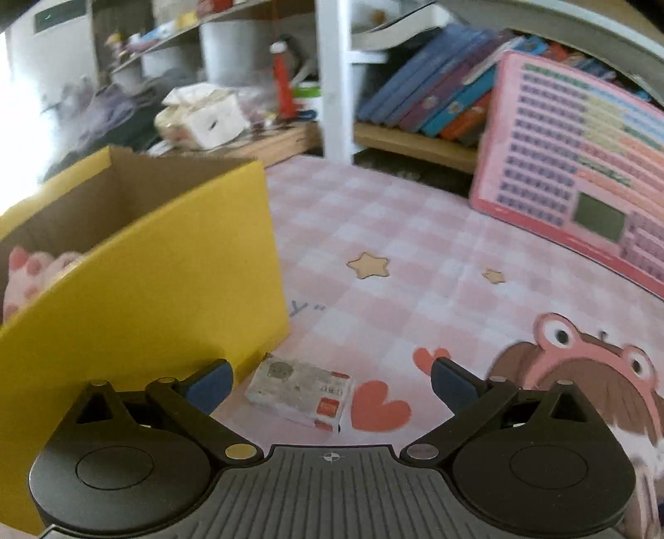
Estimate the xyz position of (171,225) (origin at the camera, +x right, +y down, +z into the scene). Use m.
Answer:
(-0.058, -0.022, 0.100)

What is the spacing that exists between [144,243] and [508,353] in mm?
219

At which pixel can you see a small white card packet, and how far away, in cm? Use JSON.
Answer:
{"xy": [301, 392], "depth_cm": 15.9}

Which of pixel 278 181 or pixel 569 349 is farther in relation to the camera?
pixel 278 181

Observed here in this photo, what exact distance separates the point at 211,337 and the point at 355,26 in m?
0.507

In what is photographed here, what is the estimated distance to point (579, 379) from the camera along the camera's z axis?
0.535 ft

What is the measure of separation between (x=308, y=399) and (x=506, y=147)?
33.0 cm

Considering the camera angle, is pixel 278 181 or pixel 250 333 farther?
pixel 278 181

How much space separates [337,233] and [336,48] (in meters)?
0.273

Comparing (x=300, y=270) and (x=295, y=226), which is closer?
(x=300, y=270)

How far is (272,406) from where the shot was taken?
6.22 inches

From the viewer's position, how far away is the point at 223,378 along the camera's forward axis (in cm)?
12.9

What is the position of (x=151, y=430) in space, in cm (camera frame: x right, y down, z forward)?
(-4.5, 3.6, 6.1)

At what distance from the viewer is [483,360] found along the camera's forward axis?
0.608 feet

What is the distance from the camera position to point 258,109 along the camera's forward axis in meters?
0.455

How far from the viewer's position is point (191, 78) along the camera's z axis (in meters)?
0.498

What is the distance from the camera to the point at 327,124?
417 mm

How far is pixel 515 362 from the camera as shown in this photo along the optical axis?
0.593 ft
